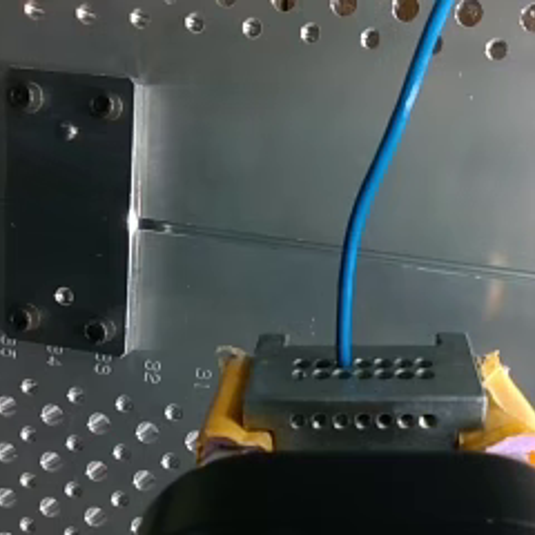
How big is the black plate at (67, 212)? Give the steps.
Real span ≈ 9.8 cm
Edge pixels: (62, 347), (71, 75)
Span in pixels = √((71 - 62)² + (347 - 75)²) = 272 px
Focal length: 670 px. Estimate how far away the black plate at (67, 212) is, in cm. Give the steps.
Distance from the camera = focal length · real span / span in pixels = 670 · 9.8 / 272 = 24.1 cm
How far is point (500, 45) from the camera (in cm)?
21.1
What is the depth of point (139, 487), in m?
0.264
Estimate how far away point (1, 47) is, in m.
0.240
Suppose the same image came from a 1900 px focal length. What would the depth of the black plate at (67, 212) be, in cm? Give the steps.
Distance from the camera = focal length · real span / span in pixels = 1900 · 9.8 / 272 = 68.5 cm
